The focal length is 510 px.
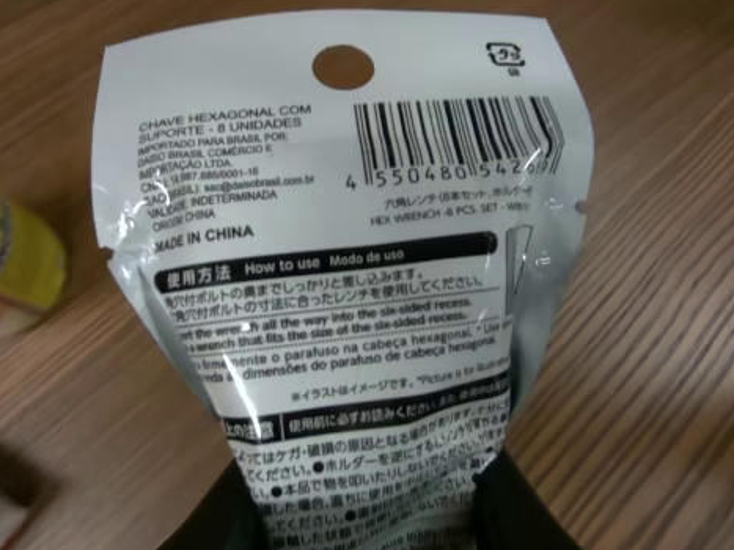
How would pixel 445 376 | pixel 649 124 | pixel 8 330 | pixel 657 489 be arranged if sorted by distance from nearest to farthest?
1. pixel 445 376
2. pixel 8 330
3. pixel 657 489
4. pixel 649 124

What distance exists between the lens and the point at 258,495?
0.071m

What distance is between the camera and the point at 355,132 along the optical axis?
0.071 m

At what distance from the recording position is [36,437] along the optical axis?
8.27 inches

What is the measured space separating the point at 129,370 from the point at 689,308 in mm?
285

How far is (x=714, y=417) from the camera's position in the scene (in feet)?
0.858

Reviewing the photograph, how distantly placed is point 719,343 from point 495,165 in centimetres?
26.9

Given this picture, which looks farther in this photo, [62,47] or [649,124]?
[649,124]

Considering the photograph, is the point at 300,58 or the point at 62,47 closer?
the point at 300,58

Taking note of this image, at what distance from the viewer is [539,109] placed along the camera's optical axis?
77mm

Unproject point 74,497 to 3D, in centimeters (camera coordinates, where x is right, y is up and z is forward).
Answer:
(-11.9, -9.1, 20.7)

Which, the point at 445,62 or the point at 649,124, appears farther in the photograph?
the point at 649,124

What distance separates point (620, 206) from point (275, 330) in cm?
26.9

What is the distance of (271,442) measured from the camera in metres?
0.067

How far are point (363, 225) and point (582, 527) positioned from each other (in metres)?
0.234

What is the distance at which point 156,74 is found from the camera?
0.245 feet

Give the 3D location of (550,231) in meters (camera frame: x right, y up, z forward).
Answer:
(0.027, 0.006, 0.074)

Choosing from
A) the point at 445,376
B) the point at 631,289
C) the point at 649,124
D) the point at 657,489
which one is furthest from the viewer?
the point at 649,124

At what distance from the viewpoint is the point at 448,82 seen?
0.076 meters

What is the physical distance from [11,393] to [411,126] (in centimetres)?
22.0

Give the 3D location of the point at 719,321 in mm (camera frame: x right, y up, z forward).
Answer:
(194, -26, 275)

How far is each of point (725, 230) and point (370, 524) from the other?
309mm

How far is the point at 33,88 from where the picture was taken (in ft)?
0.800
